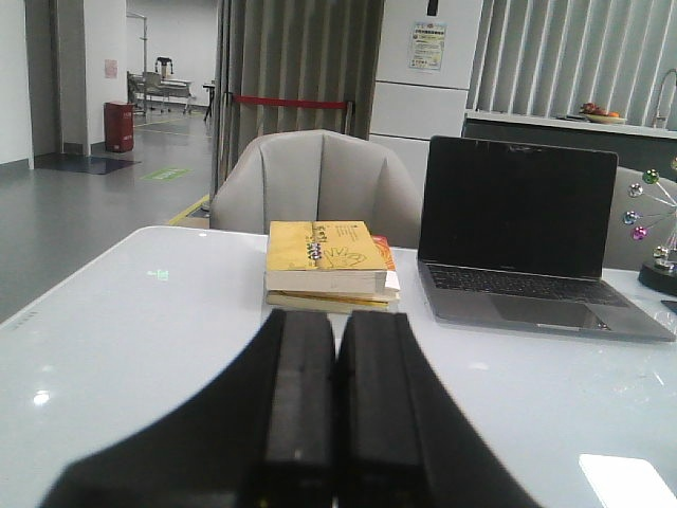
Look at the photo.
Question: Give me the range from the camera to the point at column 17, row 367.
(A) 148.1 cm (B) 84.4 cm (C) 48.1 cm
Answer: C

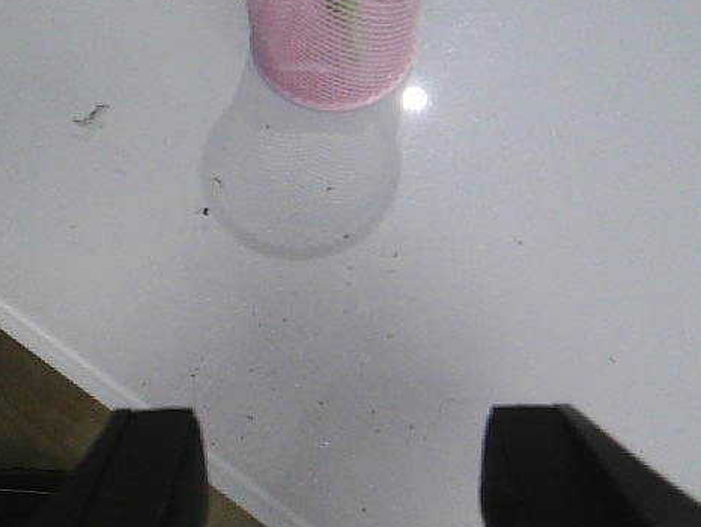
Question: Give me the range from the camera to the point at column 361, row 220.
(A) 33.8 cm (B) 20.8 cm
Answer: A

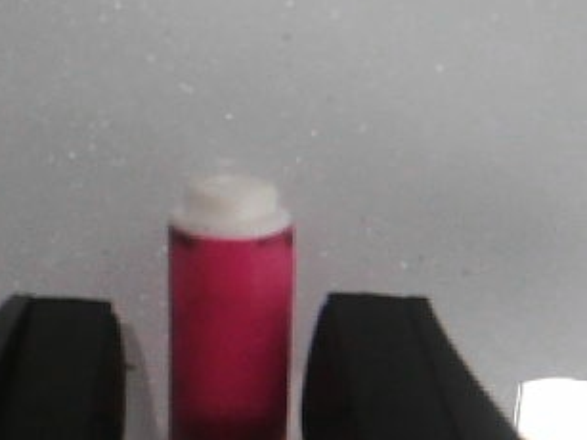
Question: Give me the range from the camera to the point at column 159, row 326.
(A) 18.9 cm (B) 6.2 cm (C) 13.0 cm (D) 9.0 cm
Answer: C

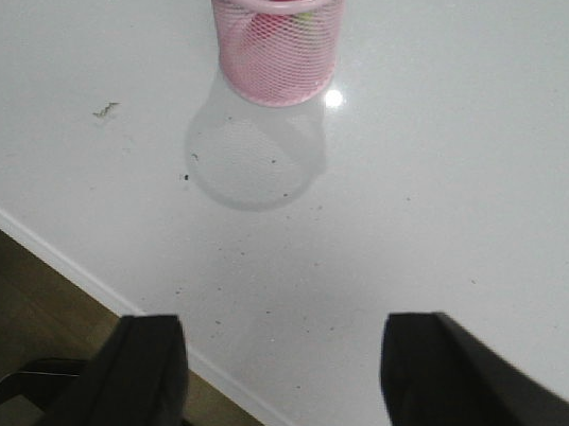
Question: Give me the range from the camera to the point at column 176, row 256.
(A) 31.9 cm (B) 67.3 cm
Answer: A

